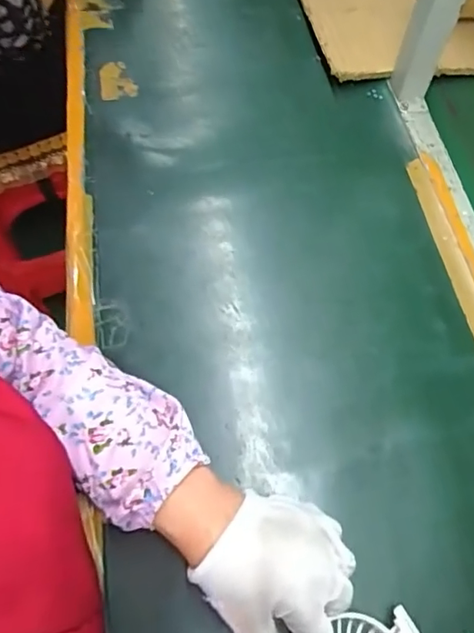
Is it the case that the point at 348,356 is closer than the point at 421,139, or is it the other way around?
the point at 348,356

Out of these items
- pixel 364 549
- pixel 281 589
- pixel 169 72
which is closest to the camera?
pixel 281 589

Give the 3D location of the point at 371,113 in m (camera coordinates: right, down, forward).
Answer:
(0.173, -0.262, 0.593)

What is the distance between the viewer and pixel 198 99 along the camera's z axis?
586 mm

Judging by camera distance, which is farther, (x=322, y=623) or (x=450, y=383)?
(x=450, y=383)

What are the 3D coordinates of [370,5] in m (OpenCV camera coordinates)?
(0.191, -0.448, 0.640)

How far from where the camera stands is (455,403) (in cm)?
45.6

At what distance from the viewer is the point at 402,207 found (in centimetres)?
53.9

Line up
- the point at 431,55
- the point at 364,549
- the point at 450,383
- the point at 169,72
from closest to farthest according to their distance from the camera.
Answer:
the point at 364,549
the point at 450,383
the point at 431,55
the point at 169,72

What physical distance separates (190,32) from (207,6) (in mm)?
63

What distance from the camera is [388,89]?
61.0 centimetres

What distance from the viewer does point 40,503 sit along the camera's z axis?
30.7 cm

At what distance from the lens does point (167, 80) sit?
61.0cm

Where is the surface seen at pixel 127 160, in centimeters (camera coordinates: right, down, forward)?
(-11.9, -17.9, 56.6)

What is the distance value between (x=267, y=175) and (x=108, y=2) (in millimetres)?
348

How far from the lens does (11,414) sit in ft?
1.024

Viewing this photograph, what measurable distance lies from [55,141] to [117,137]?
0.318 meters

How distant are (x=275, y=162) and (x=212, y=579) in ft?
1.321

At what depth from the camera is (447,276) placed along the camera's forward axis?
1.643ft

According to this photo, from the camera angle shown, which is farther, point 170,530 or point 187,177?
point 187,177

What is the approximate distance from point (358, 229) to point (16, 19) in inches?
16.72

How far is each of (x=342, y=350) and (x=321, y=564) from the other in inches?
7.02

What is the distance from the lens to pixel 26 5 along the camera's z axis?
1.740 ft
